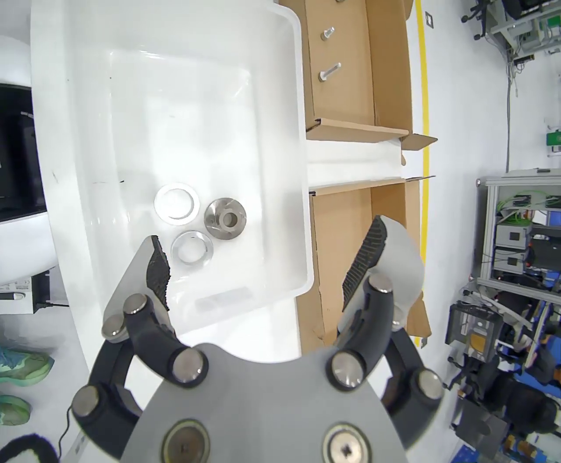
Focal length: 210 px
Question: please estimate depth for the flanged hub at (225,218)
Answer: Approximately 10.8 inches.

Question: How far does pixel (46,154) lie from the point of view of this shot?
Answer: Roughly 7.9 inches from the viewpoint.

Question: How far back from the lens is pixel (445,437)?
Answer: It's 115.3 inches away.

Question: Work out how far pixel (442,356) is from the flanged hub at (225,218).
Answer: Estimated: 127.7 inches.

